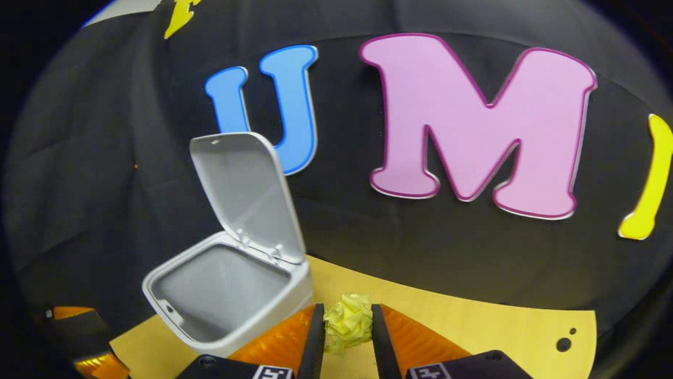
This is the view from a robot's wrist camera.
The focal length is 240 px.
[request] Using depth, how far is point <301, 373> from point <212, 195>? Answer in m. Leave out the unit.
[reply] 0.340
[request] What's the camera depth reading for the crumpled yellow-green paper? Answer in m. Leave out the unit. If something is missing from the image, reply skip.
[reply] 0.116
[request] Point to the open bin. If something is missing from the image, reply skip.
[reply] <211, 297>
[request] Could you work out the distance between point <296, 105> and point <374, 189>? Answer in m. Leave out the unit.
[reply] 0.237
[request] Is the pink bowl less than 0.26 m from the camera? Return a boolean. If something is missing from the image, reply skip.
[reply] skip
